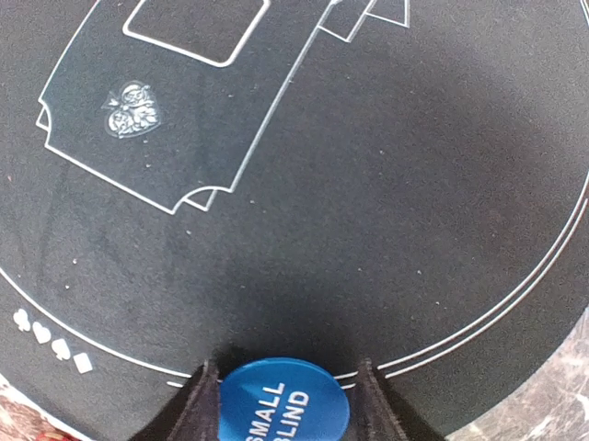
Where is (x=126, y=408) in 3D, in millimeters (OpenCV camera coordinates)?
(-61, 72, 96)

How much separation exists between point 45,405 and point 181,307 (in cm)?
8.9

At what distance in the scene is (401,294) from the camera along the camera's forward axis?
0.101 meters

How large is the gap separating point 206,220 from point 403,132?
0.071m

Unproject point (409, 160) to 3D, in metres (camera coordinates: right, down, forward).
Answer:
(0.042, -0.020, 0.099)

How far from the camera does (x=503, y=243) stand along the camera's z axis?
0.103 meters

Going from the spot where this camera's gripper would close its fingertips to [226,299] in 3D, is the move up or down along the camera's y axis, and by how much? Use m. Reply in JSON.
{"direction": "up", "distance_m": 0.027}

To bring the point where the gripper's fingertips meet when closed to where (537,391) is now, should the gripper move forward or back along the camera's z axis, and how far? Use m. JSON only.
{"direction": "forward", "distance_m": 0.018}

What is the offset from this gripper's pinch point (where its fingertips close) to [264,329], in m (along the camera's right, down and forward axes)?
(-0.007, -0.017, 0.004)

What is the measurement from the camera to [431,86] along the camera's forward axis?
9.9 centimetres

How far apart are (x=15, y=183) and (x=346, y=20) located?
138 millimetres

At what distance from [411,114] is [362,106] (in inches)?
0.72

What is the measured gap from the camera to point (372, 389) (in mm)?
83

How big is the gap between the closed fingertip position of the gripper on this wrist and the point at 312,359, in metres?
0.011

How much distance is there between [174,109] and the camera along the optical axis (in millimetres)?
93

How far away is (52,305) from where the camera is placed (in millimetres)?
92

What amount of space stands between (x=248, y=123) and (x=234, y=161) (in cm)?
1.3

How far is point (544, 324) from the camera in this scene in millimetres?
107

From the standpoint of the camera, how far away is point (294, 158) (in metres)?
0.097

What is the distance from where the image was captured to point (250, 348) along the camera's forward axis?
9.8cm

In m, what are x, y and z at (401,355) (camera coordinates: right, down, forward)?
(0.042, 0.048, 0.102)

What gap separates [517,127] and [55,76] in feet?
0.607
